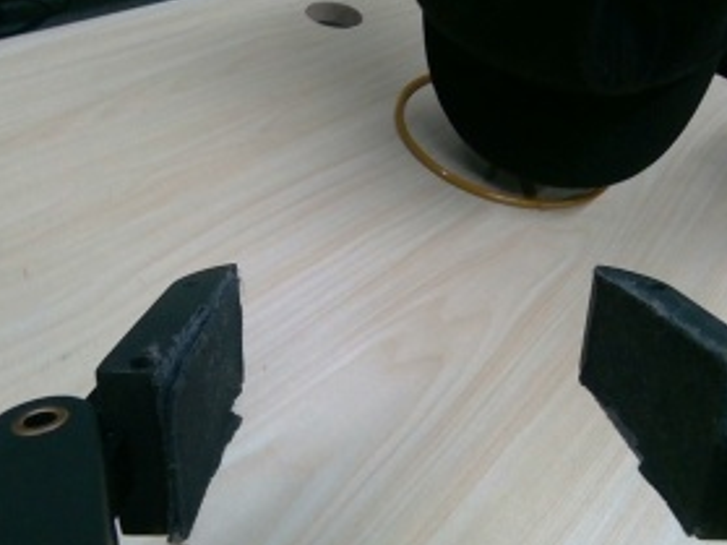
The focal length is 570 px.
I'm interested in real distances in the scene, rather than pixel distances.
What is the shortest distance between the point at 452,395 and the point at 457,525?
0.057 m

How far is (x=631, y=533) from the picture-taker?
0.229 meters

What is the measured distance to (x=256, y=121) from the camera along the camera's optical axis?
14.68 inches

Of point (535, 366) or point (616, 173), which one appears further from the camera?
point (616, 173)

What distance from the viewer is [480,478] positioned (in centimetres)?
23.6

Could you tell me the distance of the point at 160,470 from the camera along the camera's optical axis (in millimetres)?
71

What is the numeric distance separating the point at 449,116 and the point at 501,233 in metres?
0.077

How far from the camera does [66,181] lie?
1.019 feet

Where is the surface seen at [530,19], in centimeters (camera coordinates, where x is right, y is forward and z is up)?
(7.2, 24.2, 10.9)

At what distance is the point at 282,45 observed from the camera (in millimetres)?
443

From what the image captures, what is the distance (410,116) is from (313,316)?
0.194 metres

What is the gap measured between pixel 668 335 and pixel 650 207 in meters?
0.336

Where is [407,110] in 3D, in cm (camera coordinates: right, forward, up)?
(3.2, 40.9, 11.7)

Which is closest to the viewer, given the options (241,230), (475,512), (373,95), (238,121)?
(475,512)

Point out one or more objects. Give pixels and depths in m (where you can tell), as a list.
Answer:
- thin gold ring (433,162)
- cap (579,74): 0.253 m

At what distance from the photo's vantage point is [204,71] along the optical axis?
402 millimetres

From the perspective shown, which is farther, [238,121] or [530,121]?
[238,121]

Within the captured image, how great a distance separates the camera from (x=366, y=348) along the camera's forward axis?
0.269m
